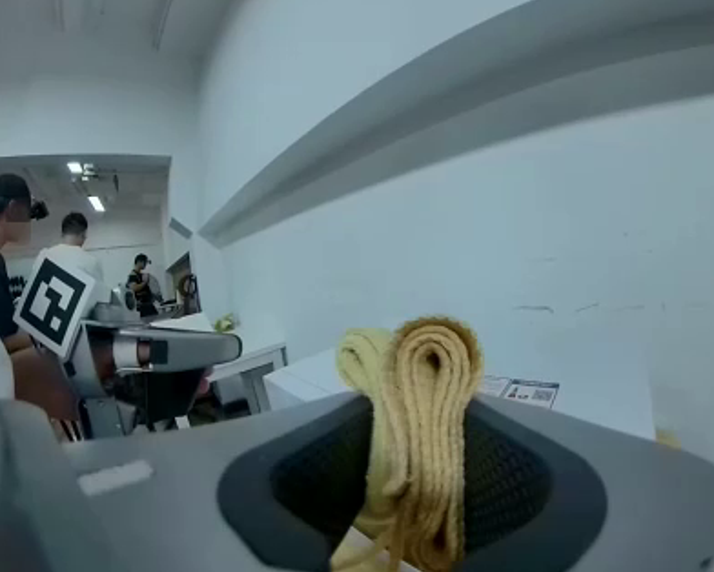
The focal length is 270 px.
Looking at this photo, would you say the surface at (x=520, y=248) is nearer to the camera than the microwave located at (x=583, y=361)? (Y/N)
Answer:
N
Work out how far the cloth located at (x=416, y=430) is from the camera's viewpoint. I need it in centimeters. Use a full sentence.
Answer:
Measured from the camera, the cloth located at (x=416, y=430) is 8.3 centimeters away.
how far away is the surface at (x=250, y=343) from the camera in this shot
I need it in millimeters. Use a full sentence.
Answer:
The distance between the lens and the surface at (x=250, y=343) is 1492 millimeters.
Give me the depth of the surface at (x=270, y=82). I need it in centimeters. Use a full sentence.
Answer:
The z-distance from the camera to the surface at (x=270, y=82) is 90.3 centimeters.
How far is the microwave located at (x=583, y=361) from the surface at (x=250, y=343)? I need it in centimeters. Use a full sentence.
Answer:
A straight line from the microwave located at (x=583, y=361) to the surface at (x=250, y=343) would be 152.4 centimeters long.
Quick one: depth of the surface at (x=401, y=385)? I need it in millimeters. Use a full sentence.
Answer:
From the viewpoint of this photo, the surface at (x=401, y=385) is 86 millimeters away.
